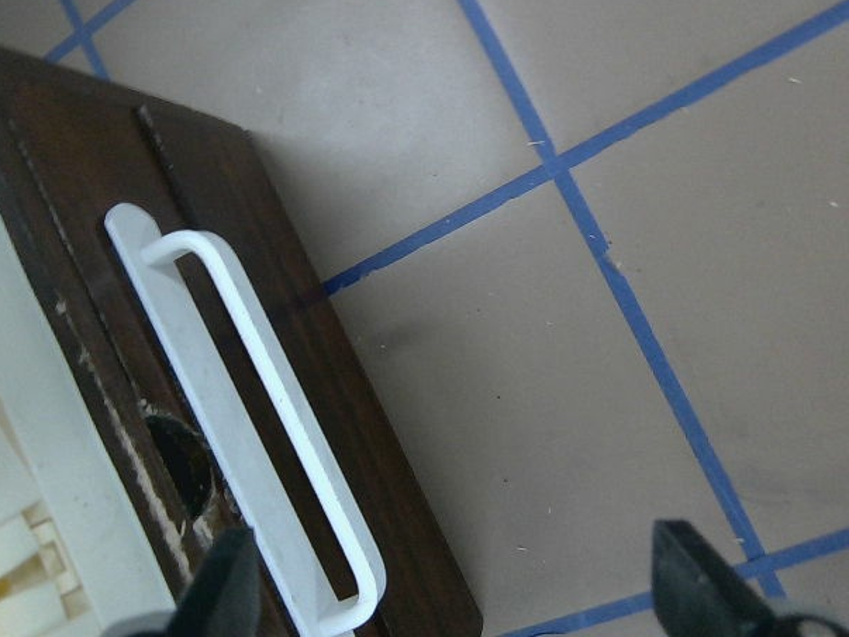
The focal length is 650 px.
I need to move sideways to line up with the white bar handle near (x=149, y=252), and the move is 10.9 cm left.
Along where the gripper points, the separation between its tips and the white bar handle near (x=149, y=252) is 9.5 cm.
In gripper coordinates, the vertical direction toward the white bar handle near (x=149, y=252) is up.
